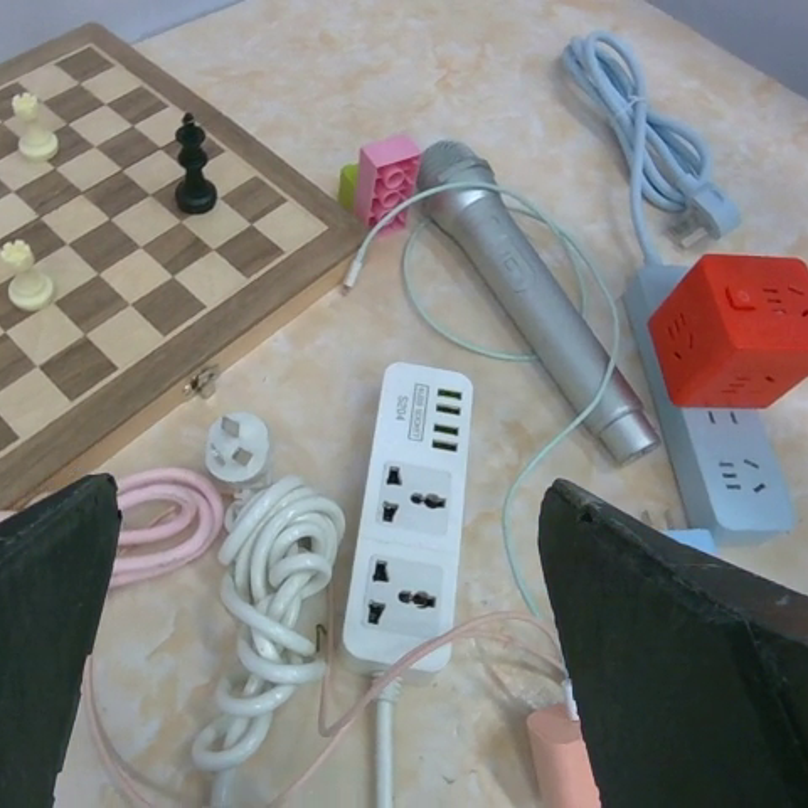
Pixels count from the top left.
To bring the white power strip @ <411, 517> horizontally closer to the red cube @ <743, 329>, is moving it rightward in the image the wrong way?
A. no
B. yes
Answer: A
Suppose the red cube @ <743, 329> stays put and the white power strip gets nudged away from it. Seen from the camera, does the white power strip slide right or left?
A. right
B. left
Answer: B
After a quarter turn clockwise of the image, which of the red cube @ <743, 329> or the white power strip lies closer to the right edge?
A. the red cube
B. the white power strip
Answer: A
